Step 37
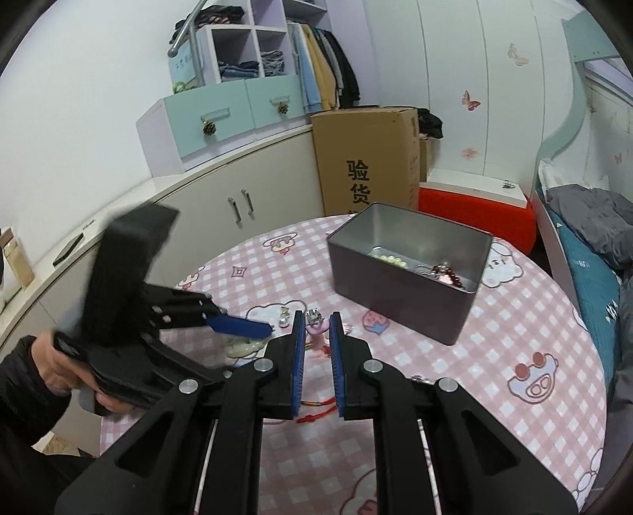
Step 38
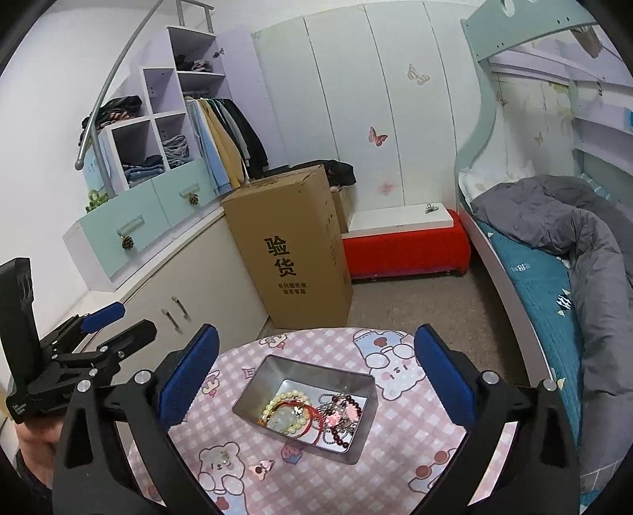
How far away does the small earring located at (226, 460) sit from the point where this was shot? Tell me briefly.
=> About 8.7 in.
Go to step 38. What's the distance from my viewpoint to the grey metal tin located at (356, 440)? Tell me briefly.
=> Roughly 7.3 in from the viewpoint.
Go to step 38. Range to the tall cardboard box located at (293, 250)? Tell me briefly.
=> Maybe 43.4 in.
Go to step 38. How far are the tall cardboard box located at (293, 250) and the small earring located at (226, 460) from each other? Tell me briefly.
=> I'd say 36.7 in.
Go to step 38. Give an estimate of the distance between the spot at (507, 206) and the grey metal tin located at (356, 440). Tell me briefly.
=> Just about 50.5 in.
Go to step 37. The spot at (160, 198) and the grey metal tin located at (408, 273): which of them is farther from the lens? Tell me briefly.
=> The spot at (160, 198) is further away.
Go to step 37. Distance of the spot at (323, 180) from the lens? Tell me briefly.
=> It's about 46.2 in away.
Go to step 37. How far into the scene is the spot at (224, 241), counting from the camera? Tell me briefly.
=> About 32.8 in from the camera.
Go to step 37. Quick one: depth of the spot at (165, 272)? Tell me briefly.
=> The spot at (165, 272) sits about 26.0 in away.
